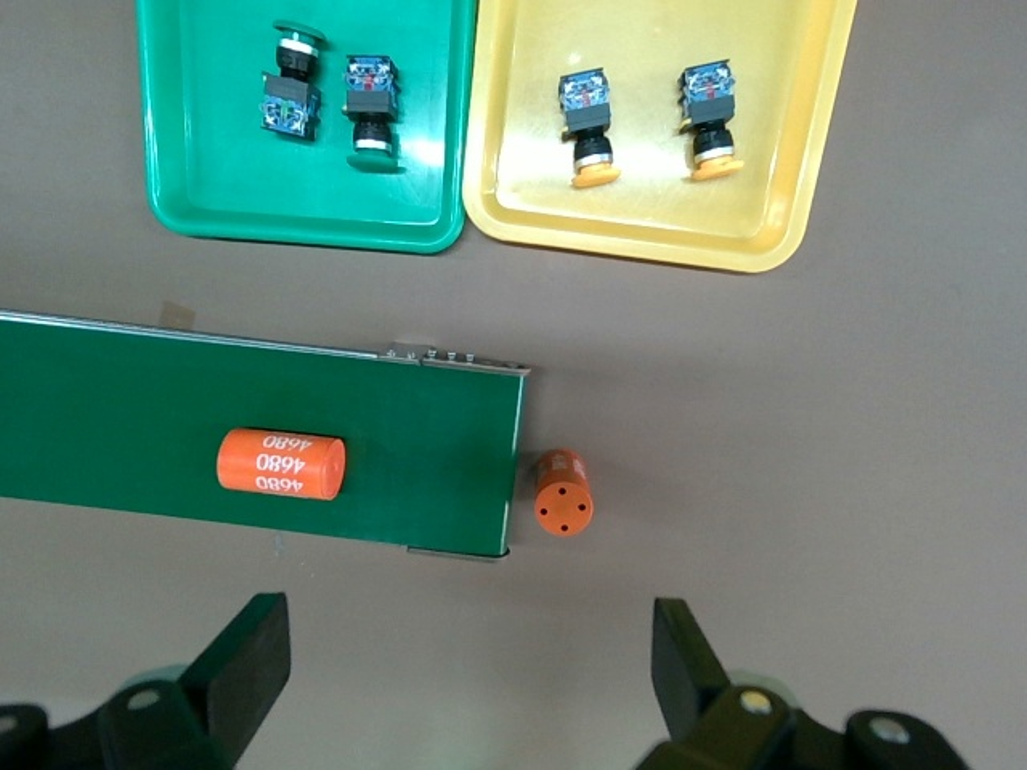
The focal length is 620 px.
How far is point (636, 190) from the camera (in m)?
0.498
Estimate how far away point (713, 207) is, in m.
0.498
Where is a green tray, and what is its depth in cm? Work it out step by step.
Location: (227, 177)
Edges: (143, 126), (464, 126)
Size in the image = 464 - 143 = 321 px
Actual size ≈ 25.0 cm
Depth = focal length · actual size / size in the image = 620 · 25.0 / 321 = 48.3 cm
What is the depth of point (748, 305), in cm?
51.4
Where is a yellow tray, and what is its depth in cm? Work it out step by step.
Location: (740, 223)
Edges: (470, 106), (825, 138)
Size in the image = √((825 - 470)² + (138 - 106)²) = 356 px
Actual size ≈ 26.6 cm
Depth = focal length · actual size / size in the image = 620 · 26.6 / 356 = 46.3 cm
